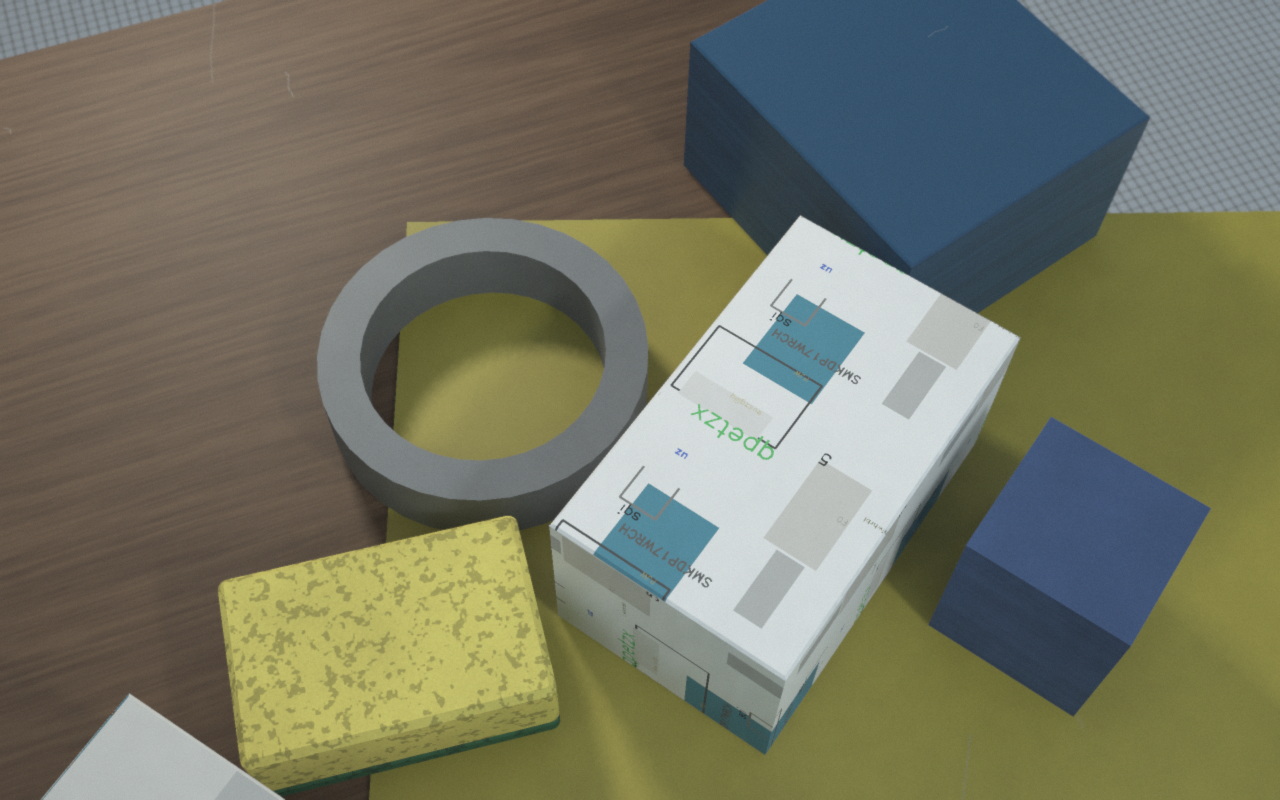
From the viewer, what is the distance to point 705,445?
0.41 meters

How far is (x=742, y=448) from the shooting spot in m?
0.41

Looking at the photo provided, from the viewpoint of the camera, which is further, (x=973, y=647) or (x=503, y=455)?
(x=503, y=455)

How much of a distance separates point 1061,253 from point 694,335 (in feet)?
0.42

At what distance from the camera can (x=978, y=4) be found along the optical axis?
0.49 meters

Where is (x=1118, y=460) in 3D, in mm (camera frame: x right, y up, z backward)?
(131, -17, -415)

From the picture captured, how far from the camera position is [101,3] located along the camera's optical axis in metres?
1.56

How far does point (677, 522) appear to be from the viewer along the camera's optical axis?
0.40 metres

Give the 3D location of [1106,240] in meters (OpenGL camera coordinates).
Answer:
(0.161, 0.055, -0.522)

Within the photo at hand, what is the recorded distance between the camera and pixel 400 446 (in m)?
0.45

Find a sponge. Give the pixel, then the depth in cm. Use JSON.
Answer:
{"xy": [386, 657], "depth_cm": 41.2}

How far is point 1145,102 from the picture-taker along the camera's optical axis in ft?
4.95

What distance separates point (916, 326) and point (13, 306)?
298 mm

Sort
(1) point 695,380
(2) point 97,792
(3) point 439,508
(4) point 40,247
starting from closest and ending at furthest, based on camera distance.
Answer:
1. (2) point 97,792
2. (1) point 695,380
3. (3) point 439,508
4. (4) point 40,247

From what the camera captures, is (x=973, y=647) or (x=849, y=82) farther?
(x=849, y=82)

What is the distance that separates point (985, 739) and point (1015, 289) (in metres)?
0.16

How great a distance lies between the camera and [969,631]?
0.44 m

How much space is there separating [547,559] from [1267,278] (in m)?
0.26
